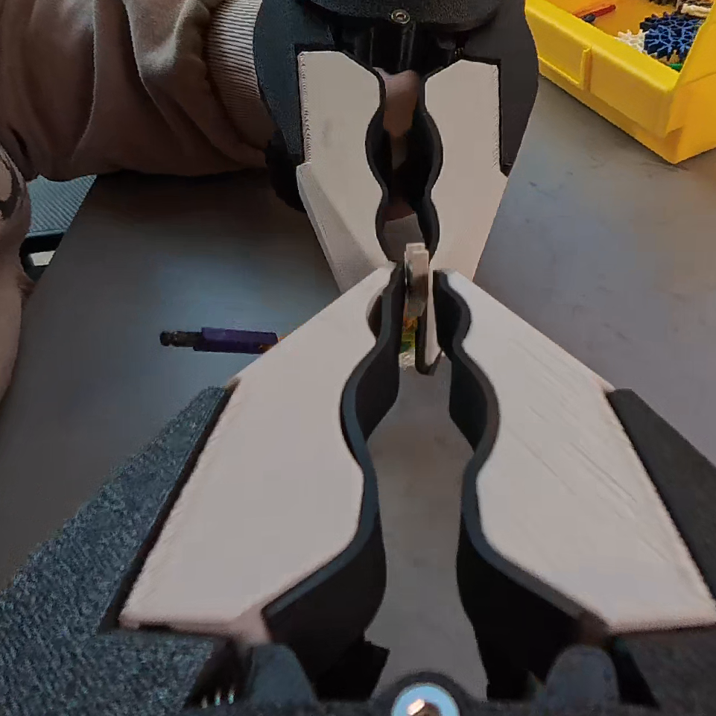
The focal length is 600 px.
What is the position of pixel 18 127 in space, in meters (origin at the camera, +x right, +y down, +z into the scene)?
(-0.188, -0.132, 0.361)

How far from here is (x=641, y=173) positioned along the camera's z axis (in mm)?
298

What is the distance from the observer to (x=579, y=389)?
0.093 m

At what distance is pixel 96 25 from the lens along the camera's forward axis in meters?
0.321

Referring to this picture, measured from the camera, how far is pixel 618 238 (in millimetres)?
272

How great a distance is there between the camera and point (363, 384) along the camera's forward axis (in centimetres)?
10.1

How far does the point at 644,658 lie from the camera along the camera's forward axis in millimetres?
59

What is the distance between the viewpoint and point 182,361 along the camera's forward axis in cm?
27.7

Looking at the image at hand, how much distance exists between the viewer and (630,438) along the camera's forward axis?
8.4 centimetres

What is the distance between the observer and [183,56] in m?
0.307
